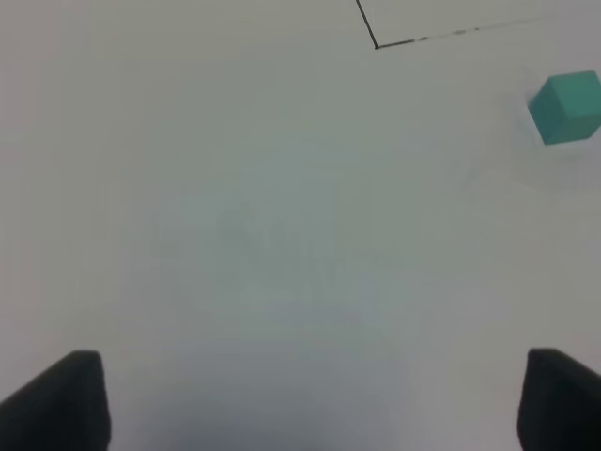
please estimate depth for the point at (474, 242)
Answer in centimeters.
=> 42.3 cm
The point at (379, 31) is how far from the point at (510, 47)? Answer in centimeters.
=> 11.3 cm
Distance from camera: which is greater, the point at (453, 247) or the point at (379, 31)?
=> the point at (379, 31)
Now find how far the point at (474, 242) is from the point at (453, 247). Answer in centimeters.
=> 1.7 cm
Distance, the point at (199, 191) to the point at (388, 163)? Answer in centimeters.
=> 14.9 cm
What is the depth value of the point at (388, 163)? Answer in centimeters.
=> 45.0 cm
